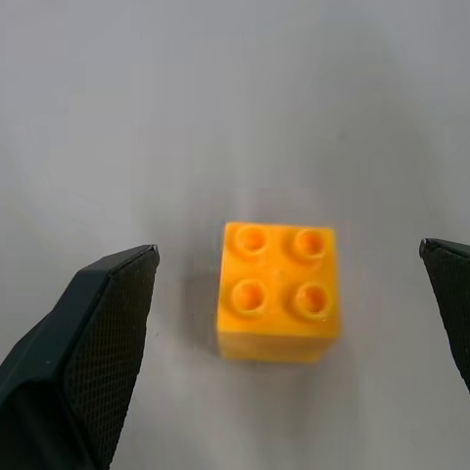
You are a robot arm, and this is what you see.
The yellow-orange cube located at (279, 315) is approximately 3.4 centimeters in width.
